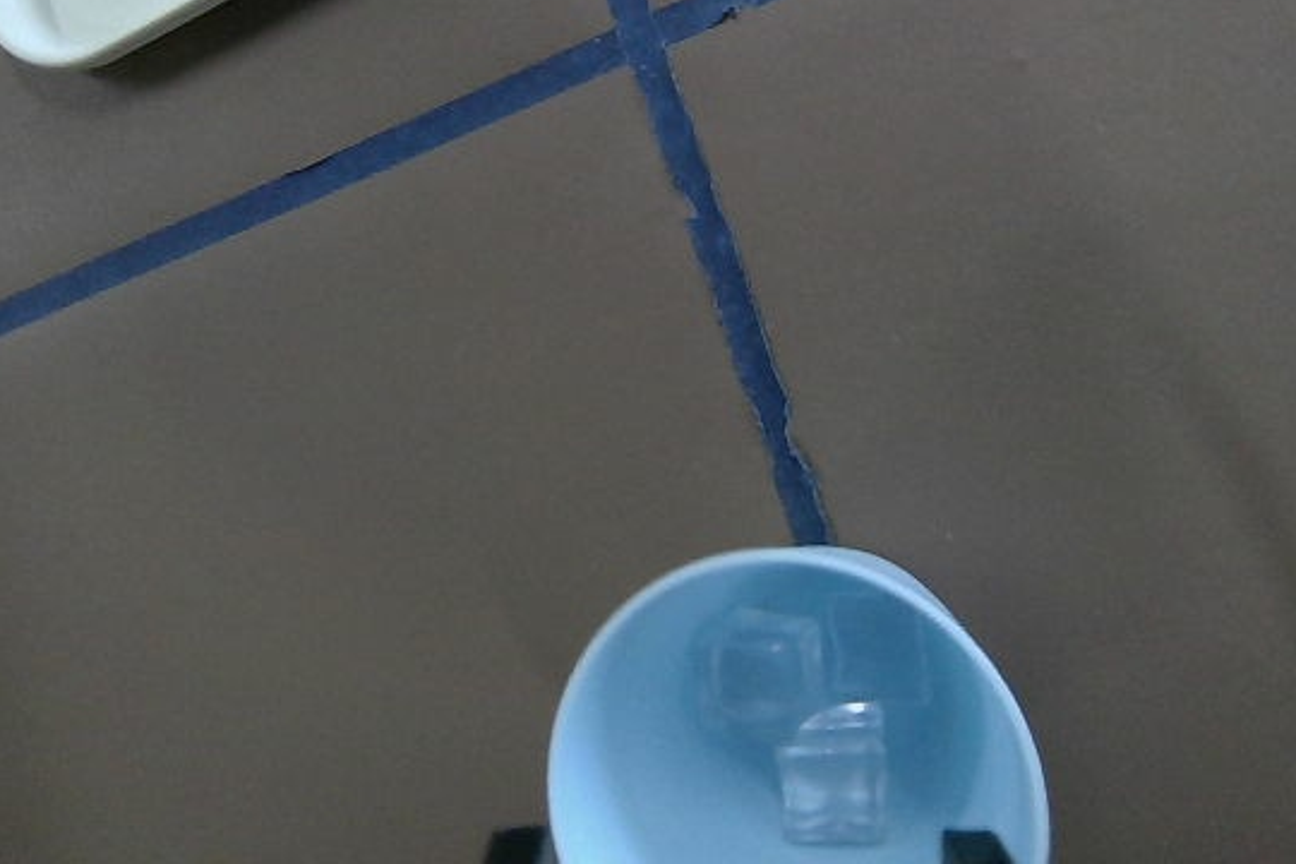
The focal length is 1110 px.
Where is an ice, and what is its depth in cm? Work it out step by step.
Position in the image: (829, 781)
Opposite edges: (781, 772), (884, 772)
Apparent size = 884 − 781 = 103 px
Physical size ≈ 2.1 cm
Depth = focal length × physical size / apparent size = 1110 × 2.1 / 103 = 22.6 cm
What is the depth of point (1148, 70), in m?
0.243
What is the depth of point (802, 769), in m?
0.234
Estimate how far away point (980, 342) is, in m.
0.248
